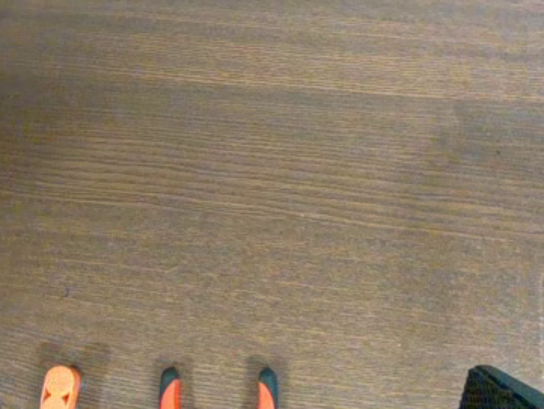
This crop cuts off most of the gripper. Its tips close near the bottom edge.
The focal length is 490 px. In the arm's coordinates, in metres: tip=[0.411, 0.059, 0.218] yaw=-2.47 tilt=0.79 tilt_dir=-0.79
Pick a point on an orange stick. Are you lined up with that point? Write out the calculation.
Orange stick: at (62, 379)
Spot straight below the gripper: (271, 391)
Error right in the image ≈ -0.129 m
Error up in the image ≈ 0.007 m
Image right, in the arm's axes = (cos(yaw), sin(yaw)) = (cos(-2.47), sin(-2.47)) = (-0.783, -0.622)
Image up, in the arm's axes = (-sin(yaw), cos(yaw)) = (0.622, -0.783)
Move = error right · image right + error up · image up = -0.129 · (-0.783, -0.622) + 0.007 · (0.622, -0.783) = (0.105, 0.075) m
New position = tip + move = (0.411, 0.059) + (0.105, 0.075) = (0.516, 0.134) m
Distance to move = √(0.105² + 0.075²) = 0.129 m
Lined up (within 0.02 m)? 0.129 ≥ 0.02, so no
